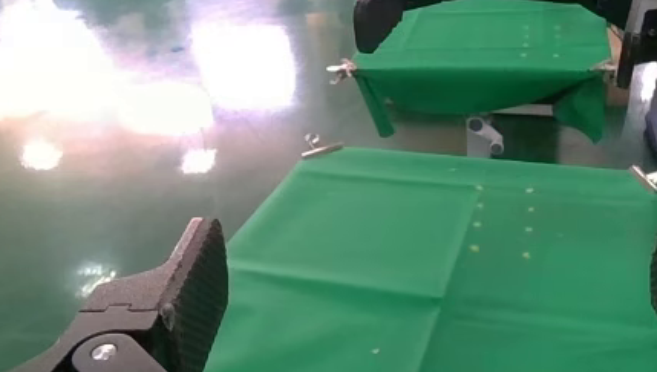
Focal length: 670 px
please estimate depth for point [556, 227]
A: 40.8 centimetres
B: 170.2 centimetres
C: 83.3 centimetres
C

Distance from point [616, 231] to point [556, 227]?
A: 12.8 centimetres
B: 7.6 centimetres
B

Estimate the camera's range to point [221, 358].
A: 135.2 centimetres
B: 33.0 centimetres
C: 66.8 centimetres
C

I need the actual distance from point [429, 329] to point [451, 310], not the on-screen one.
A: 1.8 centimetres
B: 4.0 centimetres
B

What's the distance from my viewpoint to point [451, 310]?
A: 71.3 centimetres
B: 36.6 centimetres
A

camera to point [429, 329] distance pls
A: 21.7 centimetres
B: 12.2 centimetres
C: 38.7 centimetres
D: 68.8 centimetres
D

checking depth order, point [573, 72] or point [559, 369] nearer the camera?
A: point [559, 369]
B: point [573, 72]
A

